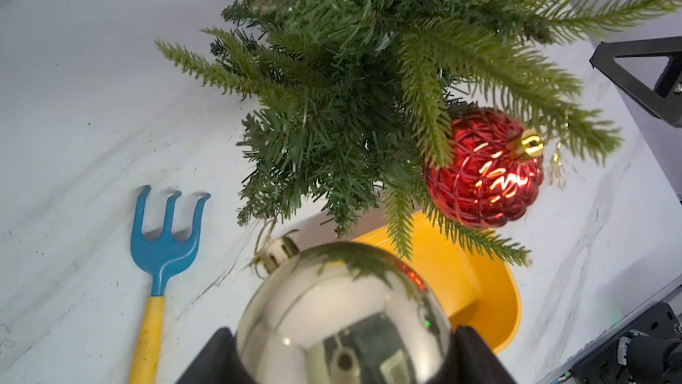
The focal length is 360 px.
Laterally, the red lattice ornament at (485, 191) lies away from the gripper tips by 6.1 cm right.
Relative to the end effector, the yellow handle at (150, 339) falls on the left.
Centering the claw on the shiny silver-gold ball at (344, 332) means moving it 0.1 cm left and 2.5 cm up.
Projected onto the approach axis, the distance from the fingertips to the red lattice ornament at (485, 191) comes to 7.2 cm.
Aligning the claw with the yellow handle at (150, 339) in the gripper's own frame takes 20.1 cm left and 23.8 cm down.
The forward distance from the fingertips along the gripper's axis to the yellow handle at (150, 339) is 17.7 cm.
